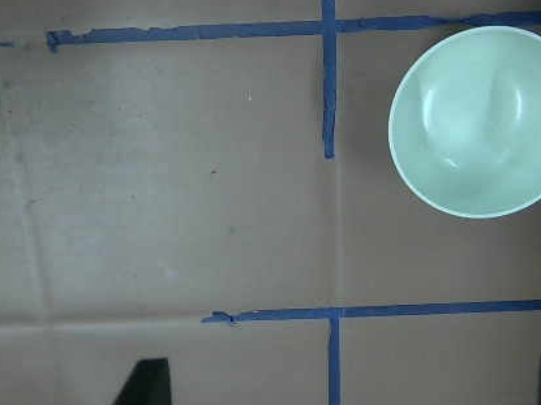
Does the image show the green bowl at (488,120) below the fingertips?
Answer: no
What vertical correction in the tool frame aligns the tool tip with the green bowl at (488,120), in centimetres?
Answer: 4.9 centimetres up
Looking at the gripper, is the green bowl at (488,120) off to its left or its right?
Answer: right
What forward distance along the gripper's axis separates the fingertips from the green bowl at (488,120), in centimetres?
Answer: about 30.2 centimetres
